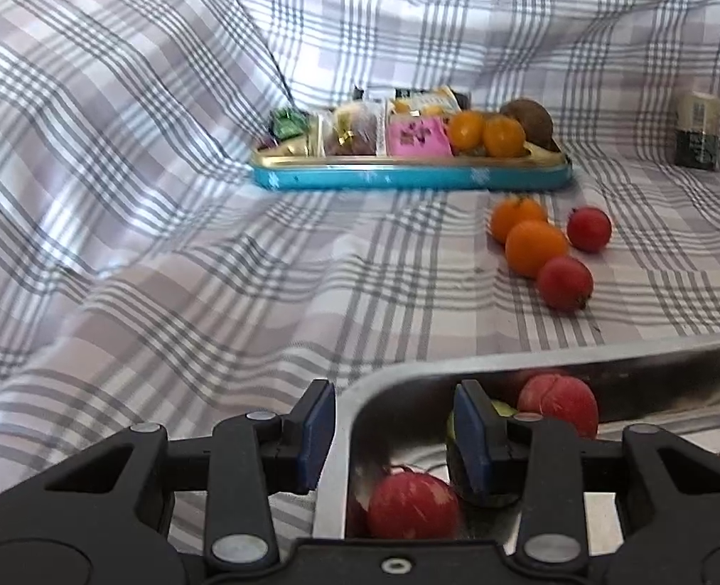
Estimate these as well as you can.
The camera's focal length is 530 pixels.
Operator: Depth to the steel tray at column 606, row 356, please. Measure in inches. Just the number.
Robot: 9.3
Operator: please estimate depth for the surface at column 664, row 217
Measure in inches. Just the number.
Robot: 15.7
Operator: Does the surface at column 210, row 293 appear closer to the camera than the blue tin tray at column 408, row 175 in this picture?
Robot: Yes.
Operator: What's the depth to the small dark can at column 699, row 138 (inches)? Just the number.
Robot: 19.7
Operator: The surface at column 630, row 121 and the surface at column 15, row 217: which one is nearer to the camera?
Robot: surface at column 15, row 217
